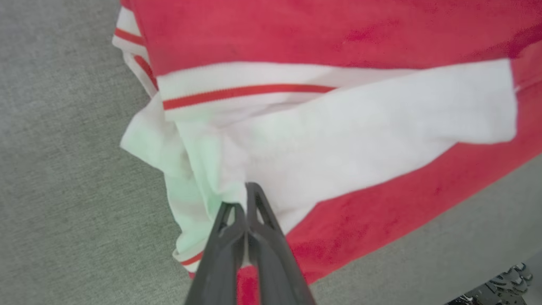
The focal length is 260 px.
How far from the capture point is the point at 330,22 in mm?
138

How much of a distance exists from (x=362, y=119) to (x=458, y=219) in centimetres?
11.7

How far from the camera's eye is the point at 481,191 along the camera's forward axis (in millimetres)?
189

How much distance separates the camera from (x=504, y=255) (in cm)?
21.1

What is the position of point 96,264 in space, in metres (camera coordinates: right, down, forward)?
(-0.095, 0.061, 0.130)

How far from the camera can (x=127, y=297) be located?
0.138 metres

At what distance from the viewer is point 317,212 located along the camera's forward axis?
14.4 centimetres

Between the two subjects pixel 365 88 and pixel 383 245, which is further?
pixel 383 245

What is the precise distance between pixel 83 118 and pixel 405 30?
18.2 cm

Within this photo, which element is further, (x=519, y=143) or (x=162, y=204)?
(x=519, y=143)

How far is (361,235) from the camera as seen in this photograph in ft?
0.528

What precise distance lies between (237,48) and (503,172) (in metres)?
0.200

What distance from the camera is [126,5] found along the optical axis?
0.117 metres

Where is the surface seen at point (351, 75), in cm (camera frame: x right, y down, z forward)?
(4.3, -4.2, 14.2)

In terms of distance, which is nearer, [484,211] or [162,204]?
[162,204]

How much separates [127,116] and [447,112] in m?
0.177

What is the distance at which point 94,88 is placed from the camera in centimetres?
12.1

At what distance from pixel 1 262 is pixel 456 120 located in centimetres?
26.2

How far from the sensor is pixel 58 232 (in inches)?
4.84

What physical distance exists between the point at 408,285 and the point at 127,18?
243 mm

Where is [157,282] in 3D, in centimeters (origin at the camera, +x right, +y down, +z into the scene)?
(-6.5, 7.4, 14.1)
